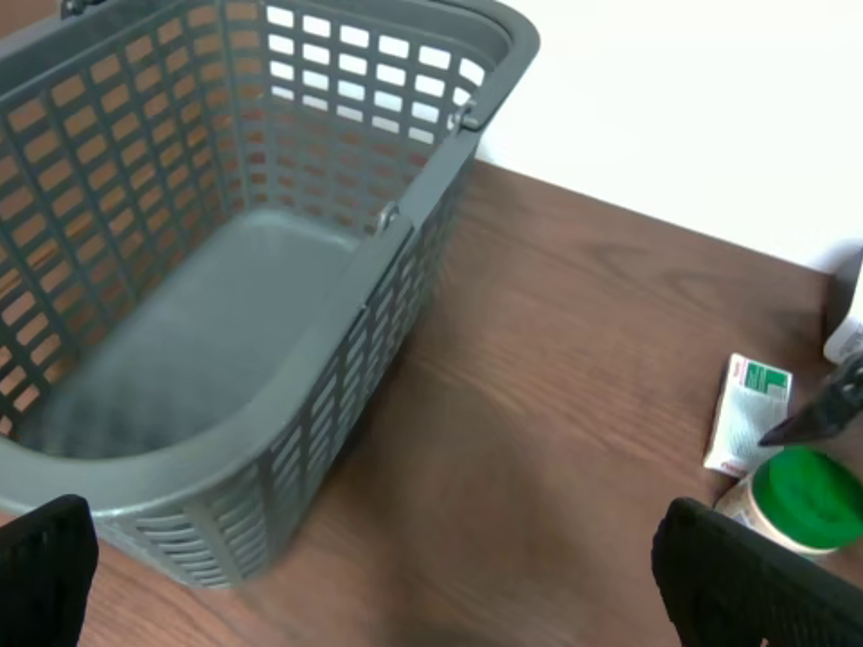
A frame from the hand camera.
Query: With the camera's rightward direction counted as positive, is the sideways correction the gripper needs to line up with the green lid positive or negative? Format: JSON
Result: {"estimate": "positive"}
Query: Does a leftward nudge carry the basket at (124, 207) toward the centre or away from the centre of the image? Format: JSON
Result: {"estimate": "away from the centre"}
Query: As the wrist camera sees it, which direction, left or right, brings the gripper toward contact with the green lid? Format: JSON
Result: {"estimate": "right"}
